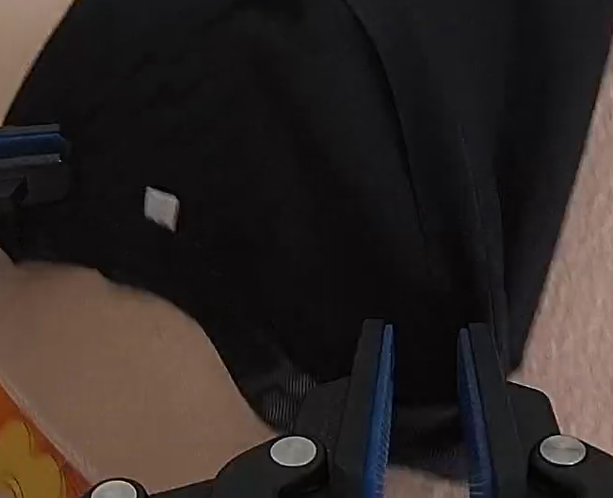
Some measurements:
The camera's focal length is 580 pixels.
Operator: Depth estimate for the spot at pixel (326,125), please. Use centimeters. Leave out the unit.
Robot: 15.4
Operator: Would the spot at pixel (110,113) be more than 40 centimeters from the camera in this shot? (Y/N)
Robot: N
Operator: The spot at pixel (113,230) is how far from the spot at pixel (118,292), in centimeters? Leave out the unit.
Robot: 2.2
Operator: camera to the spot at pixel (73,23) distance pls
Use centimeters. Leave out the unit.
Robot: 24.1
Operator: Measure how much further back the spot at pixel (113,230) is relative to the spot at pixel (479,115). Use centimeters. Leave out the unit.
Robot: 4.8
